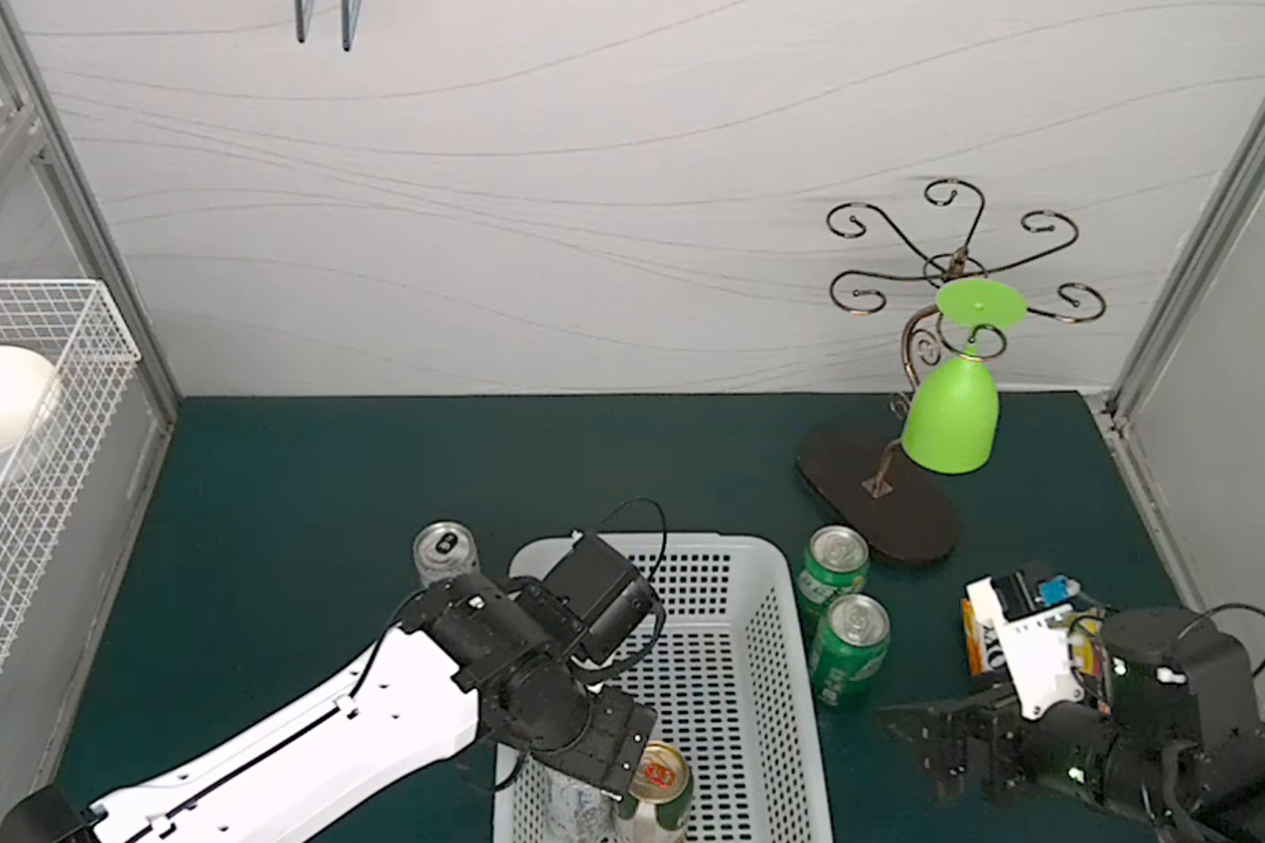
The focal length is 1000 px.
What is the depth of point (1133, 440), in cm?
128.8
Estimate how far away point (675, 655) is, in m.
1.014
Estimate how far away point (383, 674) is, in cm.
52.0
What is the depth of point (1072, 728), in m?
0.607
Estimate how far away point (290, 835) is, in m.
0.473
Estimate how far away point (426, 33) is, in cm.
91.5
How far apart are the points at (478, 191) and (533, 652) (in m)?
0.644
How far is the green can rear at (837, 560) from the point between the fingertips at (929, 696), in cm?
24.8
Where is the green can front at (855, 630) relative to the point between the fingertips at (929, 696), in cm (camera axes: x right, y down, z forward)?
-1.0, -2.3, 18.1
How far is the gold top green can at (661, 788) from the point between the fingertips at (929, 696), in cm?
22.5
